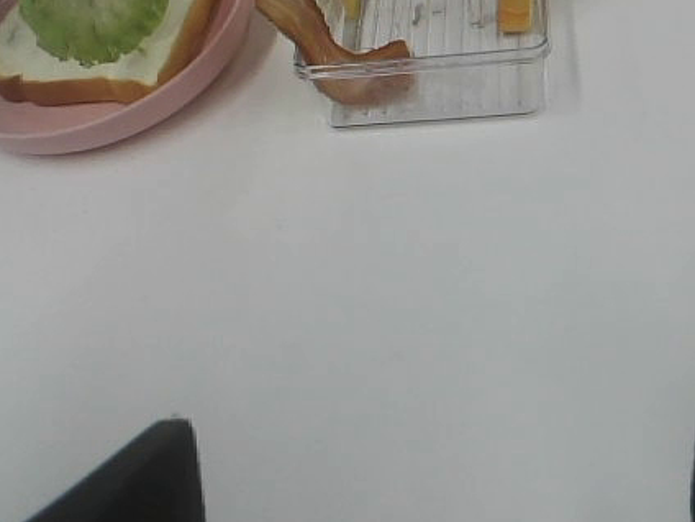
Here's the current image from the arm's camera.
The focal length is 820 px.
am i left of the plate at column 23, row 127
No

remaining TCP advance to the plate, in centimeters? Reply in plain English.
Depth-wise, along the approach, the plate lies in front of the fingers by 38.2 cm.

